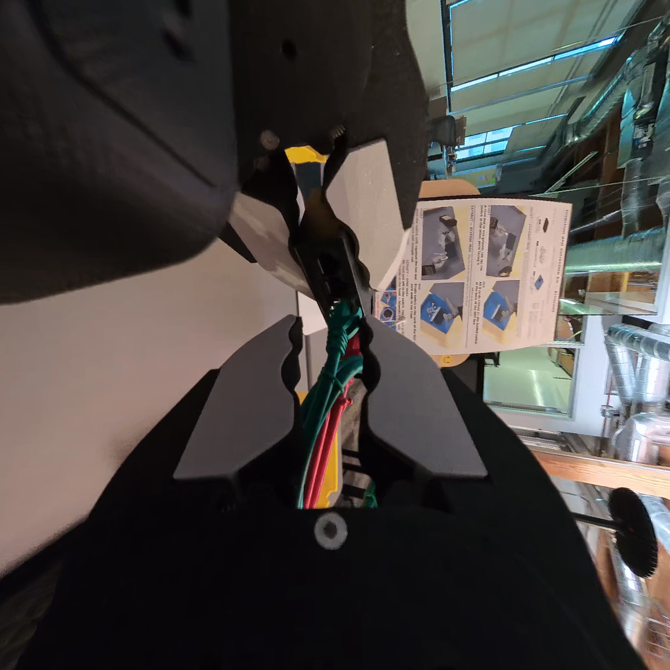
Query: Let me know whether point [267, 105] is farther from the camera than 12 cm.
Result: No
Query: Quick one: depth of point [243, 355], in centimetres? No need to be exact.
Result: 10
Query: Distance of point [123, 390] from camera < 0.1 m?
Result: No
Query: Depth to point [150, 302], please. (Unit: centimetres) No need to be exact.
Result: 31
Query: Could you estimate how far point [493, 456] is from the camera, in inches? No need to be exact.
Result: 3
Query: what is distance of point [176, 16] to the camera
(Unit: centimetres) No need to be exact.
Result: 3
